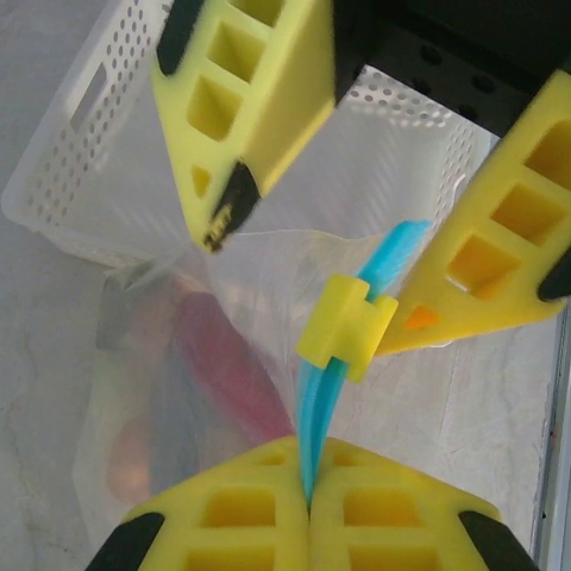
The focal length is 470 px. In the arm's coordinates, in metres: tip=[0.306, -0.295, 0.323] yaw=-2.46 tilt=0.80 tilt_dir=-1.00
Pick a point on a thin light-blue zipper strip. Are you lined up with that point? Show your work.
Thin light-blue zipper strip: pixel (319, 403)
Where the gripper would land if it went straight down: (263, 455)
Gap right in the image: about -0.002 m
Gap up in the image: about 0.010 m
Image right, in the arm's axes = (cos(yaw), sin(yaw)) = (cos(-2.46), sin(-2.46)) = (-0.777, -0.630)
Image up, in the arm's axes = (-sin(yaw), cos(yaw)) = (0.630, -0.777)
Move = gap right * image right + gap up * image up = -0.002 * (-0.777, -0.630) + 0.010 * (0.630, -0.777) = (0.008, -0.007) m
Goal = tip + move = (0.306, -0.295) + (0.008, -0.007) = (0.314, -0.302) m
Length of the move = sqrt(0.008^2 + (-0.007)^2) = 0.011 m
Lined up (within 0.02 m)? 0.011 < 0.02, so yes
